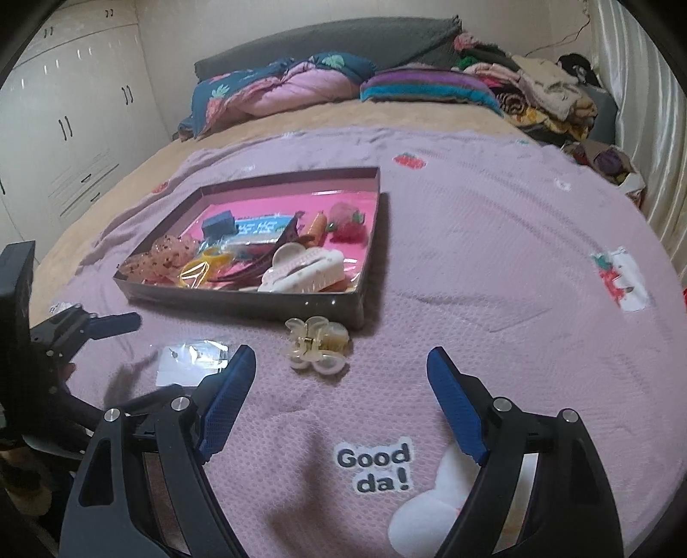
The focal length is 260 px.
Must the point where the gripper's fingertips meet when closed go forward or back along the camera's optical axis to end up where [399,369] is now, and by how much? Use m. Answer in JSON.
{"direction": "forward", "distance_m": 0.040}

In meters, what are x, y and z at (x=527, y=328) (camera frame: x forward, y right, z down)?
(0.167, 0.147, 0.037)

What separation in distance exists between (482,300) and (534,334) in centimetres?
5.4

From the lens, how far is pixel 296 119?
867 mm

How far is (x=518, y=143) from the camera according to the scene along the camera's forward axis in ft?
1.482

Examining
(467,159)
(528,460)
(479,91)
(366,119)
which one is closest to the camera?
(528,460)

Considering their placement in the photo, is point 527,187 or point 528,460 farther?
point 527,187

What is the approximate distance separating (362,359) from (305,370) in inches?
1.64

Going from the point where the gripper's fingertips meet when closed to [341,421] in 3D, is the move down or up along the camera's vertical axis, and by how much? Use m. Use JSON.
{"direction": "down", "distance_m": 0.053}

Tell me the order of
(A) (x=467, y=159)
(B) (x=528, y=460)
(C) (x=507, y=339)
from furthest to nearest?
(A) (x=467, y=159) > (C) (x=507, y=339) > (B) (x=528, y=460)

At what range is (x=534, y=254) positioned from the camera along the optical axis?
0.706 feet

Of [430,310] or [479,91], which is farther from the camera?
[479,91]

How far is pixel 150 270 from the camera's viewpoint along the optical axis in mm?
252

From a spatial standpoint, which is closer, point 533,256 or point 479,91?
point 533,256

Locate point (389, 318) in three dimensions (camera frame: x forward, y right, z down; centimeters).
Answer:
(19.9, 3.7, 2.8)

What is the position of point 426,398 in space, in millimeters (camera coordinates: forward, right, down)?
(152, 55, 75)

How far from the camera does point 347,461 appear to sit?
13.4 centimetres

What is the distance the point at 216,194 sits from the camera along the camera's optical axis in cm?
39.2

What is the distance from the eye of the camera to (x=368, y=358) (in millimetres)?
179

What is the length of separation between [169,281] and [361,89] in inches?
44.75

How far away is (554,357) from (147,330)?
0.377 metres

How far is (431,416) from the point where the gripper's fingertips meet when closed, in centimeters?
7.5

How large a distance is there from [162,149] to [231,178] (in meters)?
1.424

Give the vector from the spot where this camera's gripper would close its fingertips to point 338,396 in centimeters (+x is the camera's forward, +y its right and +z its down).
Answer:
(3.5, -0.3, 4.0)

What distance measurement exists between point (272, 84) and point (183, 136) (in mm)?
694

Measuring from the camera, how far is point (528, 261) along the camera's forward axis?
8.30 inches

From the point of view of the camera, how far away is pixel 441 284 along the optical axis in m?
0.210
